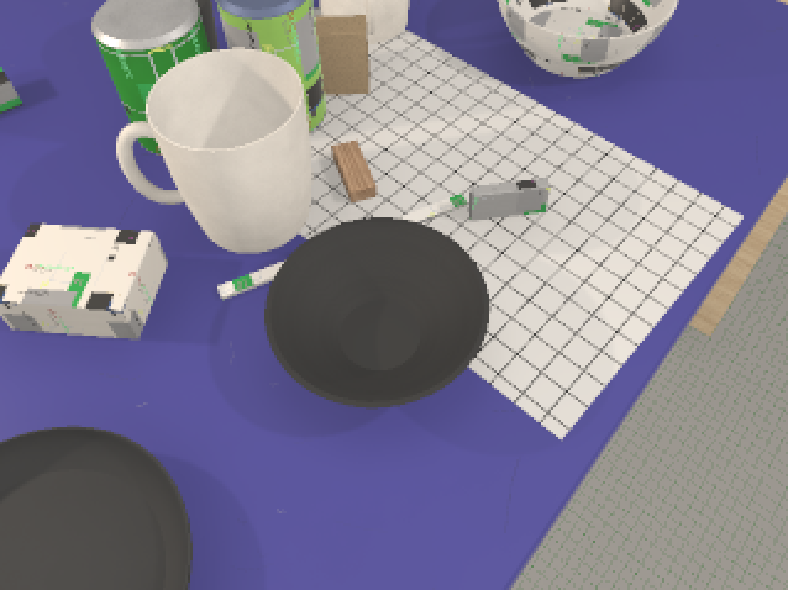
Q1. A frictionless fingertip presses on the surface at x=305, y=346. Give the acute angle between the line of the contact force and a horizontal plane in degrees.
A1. 47

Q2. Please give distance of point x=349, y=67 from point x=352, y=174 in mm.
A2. 107

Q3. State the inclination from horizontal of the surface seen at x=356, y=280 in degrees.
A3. 41

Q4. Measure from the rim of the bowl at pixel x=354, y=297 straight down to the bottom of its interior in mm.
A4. 36

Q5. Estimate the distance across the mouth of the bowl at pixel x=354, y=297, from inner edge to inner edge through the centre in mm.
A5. 128

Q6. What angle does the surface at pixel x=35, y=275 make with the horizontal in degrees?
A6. 0

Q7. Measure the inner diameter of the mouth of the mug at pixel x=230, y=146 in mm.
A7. 94

